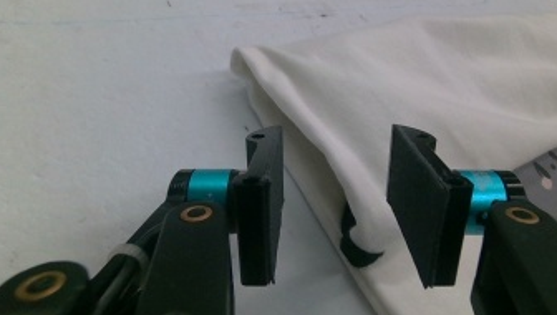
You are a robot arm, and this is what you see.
### how far away is the point at [73, 95] from the camera in this shot
In millimeters, please.
about 141 mm

### Find the distance between the point at [239, 143] and the point at [98, 216]. In millimeters, please.
about 57 mm

### For this image, is the point at [98, 216] less than 85 mm away from the camera?
no

### Can you tell how far the point at [194, 236] is from the camera? In millimeters, please.
about 66 mm

### delta depth the point at [239, 143] vs the point at [98, 297]? In millimeters, please.
about 89 mm

### What's the range from the camera to the point at [145, 168]? In millimeters, please.
about 131 mm

### Camera distance of the point at [72, 72]? In millimeters, please.
about 147 mm

